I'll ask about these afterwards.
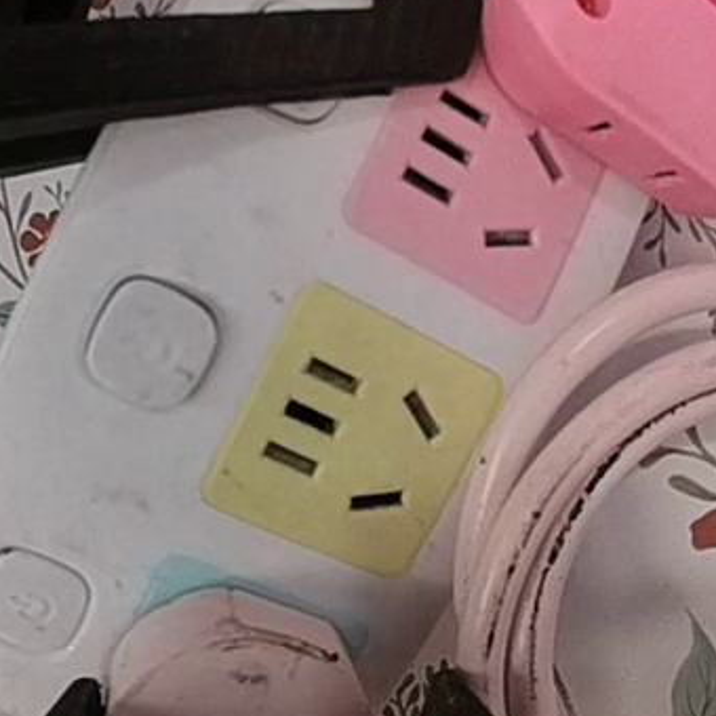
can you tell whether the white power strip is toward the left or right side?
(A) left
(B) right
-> A
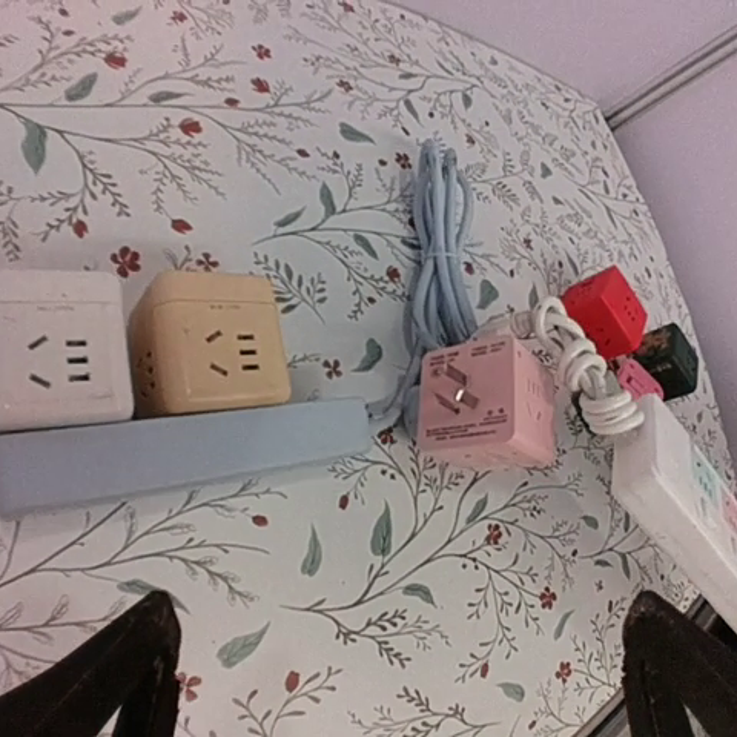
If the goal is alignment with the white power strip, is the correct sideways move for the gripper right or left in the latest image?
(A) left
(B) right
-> B
